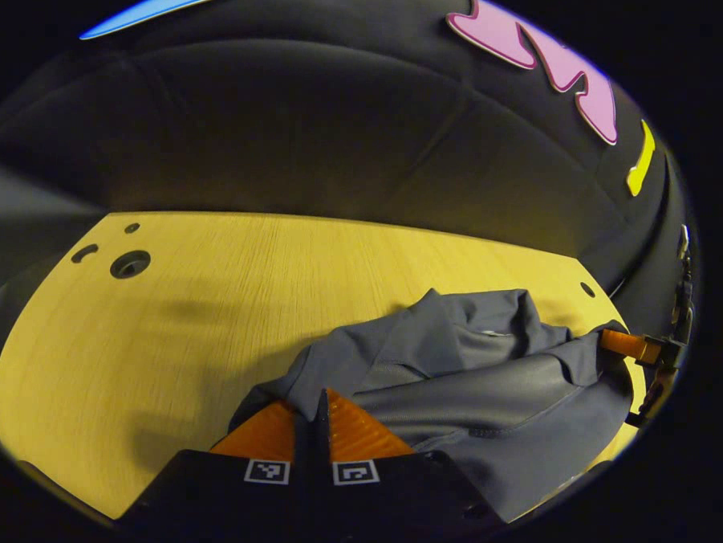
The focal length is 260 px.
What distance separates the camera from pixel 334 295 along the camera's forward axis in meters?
0.232

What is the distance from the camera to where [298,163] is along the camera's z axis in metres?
0.257

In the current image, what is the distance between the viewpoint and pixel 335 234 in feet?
1.022

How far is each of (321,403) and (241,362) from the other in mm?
80

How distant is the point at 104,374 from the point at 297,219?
294 mm

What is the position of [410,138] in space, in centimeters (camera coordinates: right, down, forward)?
(6.0, -16.2, 24.3)

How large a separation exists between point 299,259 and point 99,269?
0.240m

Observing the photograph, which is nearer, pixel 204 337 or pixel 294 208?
pixel 204 337

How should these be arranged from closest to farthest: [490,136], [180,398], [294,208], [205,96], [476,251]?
1. [180,398]
2. [205,96]
3. [490,136]
4. [294,208]
5. [476,251]

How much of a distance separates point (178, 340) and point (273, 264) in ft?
0.410

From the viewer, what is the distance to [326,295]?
0.754 ft

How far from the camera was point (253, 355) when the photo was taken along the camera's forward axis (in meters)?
0.167

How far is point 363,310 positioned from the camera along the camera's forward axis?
0.228m

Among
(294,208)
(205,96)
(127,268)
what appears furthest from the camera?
(294,208)

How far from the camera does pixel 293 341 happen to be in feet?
0.606

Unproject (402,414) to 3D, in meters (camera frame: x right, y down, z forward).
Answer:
(0.033, 0.111, 0.151)

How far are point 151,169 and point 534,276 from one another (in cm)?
58.7

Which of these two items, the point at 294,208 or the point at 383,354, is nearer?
the point at 383,354

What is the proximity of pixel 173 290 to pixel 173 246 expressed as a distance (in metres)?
0.080

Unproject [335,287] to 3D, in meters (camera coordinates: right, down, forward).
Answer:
(-0.025, 0.018, 0.241)

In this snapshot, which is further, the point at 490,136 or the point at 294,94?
the point at 490,136

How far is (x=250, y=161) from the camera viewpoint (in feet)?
0.798

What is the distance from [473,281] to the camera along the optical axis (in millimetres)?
309
